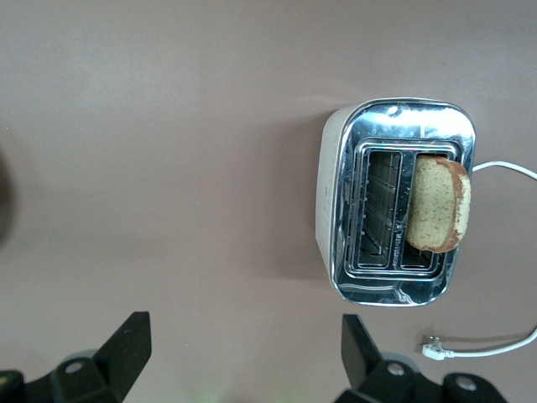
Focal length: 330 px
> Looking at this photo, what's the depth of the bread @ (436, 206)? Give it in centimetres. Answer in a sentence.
The distance between the lens and the bread @ (436, 206) is 34.8 cm.
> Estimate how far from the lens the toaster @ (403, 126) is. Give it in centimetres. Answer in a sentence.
From where the picture was taken, the toaster @ (403, 126) is about 35.0 cm away.
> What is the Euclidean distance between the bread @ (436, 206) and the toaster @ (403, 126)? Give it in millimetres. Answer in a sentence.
The straight-line distance between the bread @ (436, 206) and the toaster @ (403, 126) is 93 mm.
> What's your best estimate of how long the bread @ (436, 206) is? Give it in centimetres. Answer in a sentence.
Lengthwise, the bread @ (436, 206) comes in at around 10.3 cm.
